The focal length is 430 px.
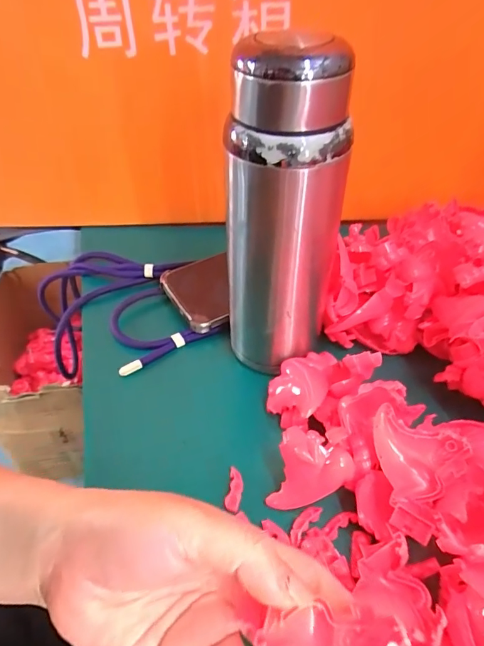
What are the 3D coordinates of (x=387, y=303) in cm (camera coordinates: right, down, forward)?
(11.9, -1.6, 35.3)

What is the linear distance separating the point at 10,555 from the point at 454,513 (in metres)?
0.247

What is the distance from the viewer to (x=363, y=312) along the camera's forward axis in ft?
1.165

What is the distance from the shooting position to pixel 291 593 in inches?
6.51

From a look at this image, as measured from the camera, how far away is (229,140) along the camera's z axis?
0.888ft

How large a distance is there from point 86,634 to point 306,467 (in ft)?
0.490

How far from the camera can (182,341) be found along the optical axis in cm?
39.8

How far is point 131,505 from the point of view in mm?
198

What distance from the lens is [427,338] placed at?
1.175 ft

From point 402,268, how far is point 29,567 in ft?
1.056

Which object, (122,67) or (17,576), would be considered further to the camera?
(122,67)

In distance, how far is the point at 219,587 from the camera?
0.669 ft

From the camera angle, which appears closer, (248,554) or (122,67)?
(248,554)

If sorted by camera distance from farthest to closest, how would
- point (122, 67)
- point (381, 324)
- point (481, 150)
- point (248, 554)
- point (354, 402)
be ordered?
point (481, 150)
point (122, 67)
point (381, 324)
point (354, 402)
point (248, 554)

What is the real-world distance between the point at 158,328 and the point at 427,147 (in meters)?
0.416

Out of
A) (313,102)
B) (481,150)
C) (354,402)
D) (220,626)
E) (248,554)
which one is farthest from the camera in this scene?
(481,150)

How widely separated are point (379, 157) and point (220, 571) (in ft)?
1.745

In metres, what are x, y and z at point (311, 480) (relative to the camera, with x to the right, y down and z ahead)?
(0.046, 0.104, 0.282)

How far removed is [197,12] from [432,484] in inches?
17.58

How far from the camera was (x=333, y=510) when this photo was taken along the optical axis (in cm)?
29.6

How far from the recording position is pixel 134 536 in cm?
18.6

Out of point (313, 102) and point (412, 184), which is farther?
point (412, 184)

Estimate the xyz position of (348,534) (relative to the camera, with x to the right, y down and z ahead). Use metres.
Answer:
(0.071, 0.141, 0.287)
